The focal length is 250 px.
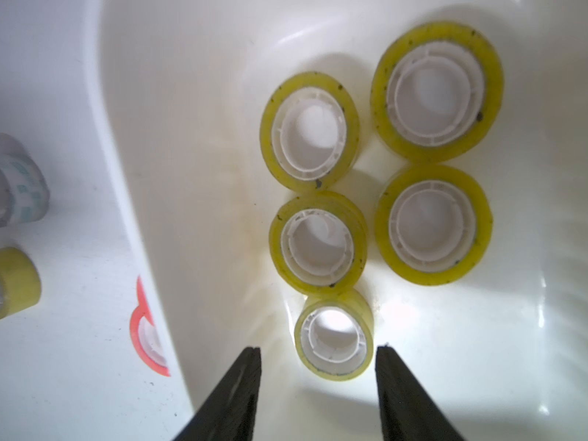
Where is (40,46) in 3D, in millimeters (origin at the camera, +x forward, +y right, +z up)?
(164, -154, 99)

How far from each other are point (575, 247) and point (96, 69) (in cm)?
19.1

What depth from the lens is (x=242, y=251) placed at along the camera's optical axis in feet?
0.425

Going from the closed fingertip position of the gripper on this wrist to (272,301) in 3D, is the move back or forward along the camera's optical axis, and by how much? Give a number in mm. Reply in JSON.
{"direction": "forward", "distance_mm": 52}

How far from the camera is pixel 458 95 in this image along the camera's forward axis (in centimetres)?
9.7

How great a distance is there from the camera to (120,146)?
81 mm

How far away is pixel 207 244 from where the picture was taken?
108mm

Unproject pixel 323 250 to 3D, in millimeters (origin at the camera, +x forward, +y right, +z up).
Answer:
(130, 16, -15)

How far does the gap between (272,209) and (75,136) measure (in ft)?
0.453

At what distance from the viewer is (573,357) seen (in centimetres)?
10.7

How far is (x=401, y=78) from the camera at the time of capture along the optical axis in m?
0.097

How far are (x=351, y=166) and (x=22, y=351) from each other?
0.313 m

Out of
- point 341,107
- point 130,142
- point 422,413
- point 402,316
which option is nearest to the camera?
point 422,413

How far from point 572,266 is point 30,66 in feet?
1.042

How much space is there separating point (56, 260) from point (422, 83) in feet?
0.861

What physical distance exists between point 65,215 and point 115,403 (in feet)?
0.473

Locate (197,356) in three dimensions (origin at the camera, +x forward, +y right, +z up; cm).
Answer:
(9.6, -3.5, -4.7)

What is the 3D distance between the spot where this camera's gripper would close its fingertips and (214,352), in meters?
0.041

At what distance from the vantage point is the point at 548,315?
109 mm

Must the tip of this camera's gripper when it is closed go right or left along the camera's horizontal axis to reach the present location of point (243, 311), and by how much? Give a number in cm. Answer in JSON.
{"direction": "left", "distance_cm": 3.3}

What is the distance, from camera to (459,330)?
0.122m

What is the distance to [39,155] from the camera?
0.182 m

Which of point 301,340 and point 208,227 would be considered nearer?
point 208,227

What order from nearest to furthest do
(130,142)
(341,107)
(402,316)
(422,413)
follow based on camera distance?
(422,413) → (130,142) → (341,107) → (402,316)

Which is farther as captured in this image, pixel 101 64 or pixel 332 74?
pixel 332 74

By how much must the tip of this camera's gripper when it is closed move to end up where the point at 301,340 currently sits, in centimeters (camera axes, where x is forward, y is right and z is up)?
(3.7, -0.4, -0.9)

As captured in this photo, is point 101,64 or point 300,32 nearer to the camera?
point 101,64
